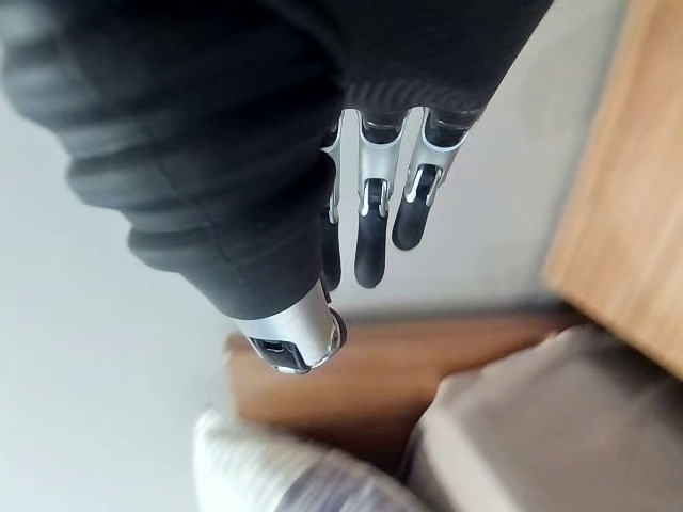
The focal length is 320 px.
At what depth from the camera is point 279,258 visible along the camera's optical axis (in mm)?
62

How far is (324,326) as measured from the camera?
0.084 m

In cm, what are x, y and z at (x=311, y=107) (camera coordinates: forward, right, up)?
(5.7, -0.4, 2.8)

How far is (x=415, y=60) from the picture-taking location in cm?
6.3

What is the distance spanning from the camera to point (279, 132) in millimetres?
52

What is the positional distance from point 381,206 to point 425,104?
3.06 inches

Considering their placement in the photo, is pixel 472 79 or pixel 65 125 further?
pixel 472 79

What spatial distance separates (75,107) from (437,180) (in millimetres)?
130

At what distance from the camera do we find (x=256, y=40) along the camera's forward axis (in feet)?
0.154

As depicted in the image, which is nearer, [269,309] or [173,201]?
[173,201]

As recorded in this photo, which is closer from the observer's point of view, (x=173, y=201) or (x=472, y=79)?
(x=173, y=201)

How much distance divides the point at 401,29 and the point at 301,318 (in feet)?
0.197

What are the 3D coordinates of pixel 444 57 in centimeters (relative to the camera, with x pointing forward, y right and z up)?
(6.5, 2.2, 4.2)

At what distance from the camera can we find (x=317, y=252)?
0.073 m

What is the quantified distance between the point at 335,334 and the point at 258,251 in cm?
4.4

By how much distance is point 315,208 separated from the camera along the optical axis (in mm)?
64

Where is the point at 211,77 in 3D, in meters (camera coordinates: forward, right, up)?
(0.044, -0.016, 0.026)

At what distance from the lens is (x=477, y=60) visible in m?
0.066

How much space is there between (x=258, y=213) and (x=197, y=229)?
0.010 metres

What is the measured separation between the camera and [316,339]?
0.083 metres
